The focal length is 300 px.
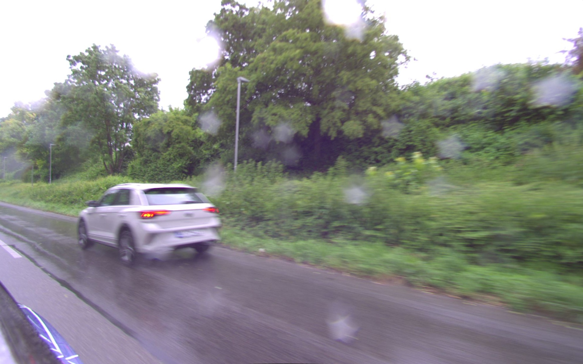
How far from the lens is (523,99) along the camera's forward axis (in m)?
10.7

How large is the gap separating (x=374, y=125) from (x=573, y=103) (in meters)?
6.72

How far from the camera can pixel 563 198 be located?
481 cm

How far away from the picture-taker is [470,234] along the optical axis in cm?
495

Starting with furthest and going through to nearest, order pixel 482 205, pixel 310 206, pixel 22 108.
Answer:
1. pixel 22 108
2. pixel 310 206
3. pixel 482 205

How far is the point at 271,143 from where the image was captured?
24.8m

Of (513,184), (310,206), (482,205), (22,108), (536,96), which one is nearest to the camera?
(482,205)

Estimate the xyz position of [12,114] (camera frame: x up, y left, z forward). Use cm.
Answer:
(1275, 5413, 5973)

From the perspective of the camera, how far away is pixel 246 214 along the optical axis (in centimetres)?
530

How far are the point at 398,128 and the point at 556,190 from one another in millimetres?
9217

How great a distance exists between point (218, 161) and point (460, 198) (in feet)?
71.5

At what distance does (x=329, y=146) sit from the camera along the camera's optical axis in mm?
19546

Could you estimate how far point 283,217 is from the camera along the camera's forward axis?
302 inches

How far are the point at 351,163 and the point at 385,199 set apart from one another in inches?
336

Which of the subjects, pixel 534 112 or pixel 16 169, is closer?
pixel 534 112

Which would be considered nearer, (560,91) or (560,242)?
(560,242)

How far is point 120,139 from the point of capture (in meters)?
34.9

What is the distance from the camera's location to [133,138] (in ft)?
110

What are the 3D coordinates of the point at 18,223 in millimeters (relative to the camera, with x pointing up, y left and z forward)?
(-1790, 11656, 13142)

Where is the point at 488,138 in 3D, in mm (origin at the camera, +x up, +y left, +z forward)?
(1670, -8063, 12106)

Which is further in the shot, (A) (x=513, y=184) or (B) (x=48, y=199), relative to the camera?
(B) (x=48, y=199)

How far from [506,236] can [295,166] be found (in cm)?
1354

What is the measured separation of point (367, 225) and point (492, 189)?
2.77 m
